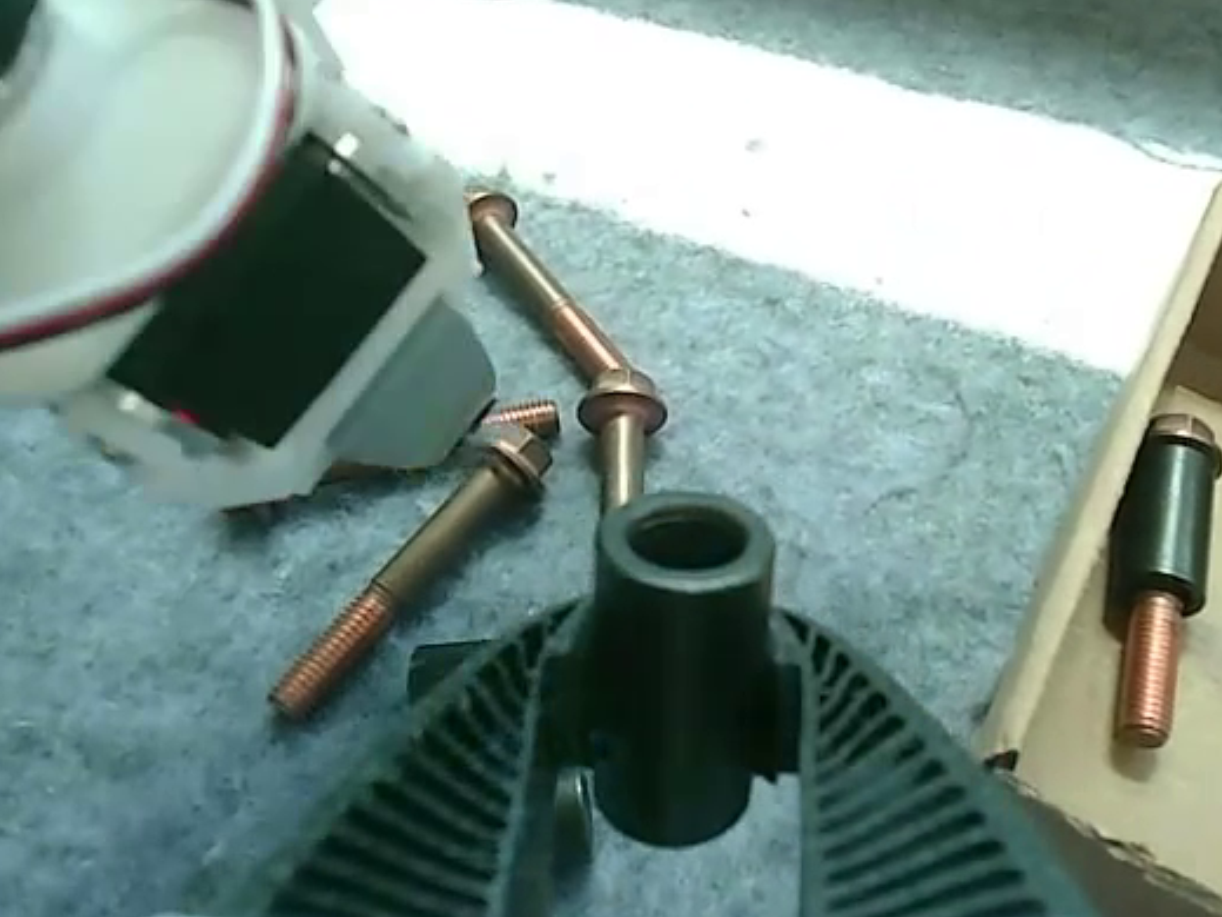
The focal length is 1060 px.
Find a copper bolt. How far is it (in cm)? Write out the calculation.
Pixel: (515, 462)
Endpoints: (293, 718), (536, 438)
Size in the image = sqrt((536 - 293)**2 + (718 - 438)**2) = 371 px
Physical size ~ 7.4 cm
Distance from the camera = focal length * physical size / size in the image = 1060 * 7.4 / 371 = 21.1 cm
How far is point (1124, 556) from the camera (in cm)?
22.1
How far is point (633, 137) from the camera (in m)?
0.32
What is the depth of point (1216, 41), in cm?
36.3
